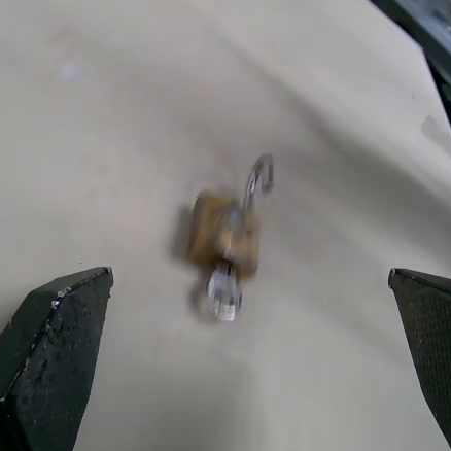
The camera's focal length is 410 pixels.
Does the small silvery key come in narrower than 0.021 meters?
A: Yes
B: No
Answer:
A
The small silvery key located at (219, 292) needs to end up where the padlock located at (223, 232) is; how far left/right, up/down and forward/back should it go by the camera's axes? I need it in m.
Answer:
right: 0.001 meters / up: 0.017 meters / forward: 0.004 meters
